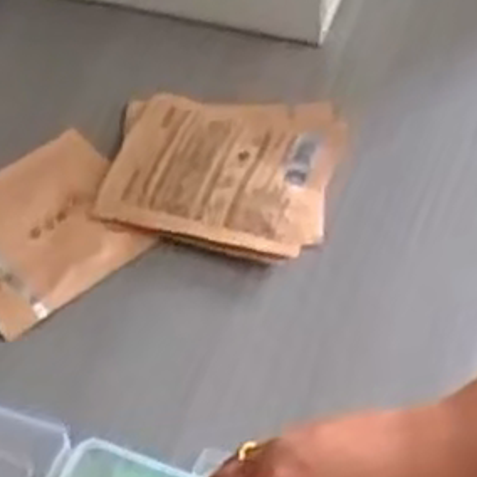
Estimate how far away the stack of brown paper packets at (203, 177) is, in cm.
74.3
